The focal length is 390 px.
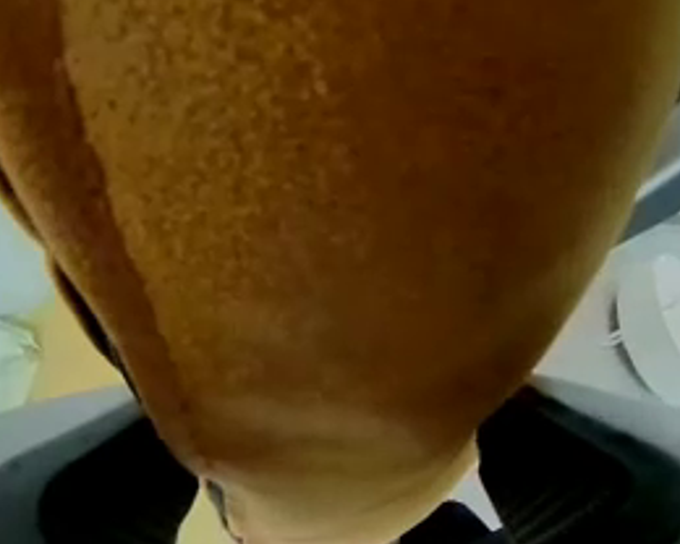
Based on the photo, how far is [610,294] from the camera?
1.21 meters

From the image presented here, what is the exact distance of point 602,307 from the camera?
1.18 m

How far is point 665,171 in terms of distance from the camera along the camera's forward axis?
10.1 centimetres

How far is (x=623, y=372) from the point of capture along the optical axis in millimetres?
1055

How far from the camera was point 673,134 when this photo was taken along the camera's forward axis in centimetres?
10.1

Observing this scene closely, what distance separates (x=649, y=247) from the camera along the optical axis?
3.678 ft
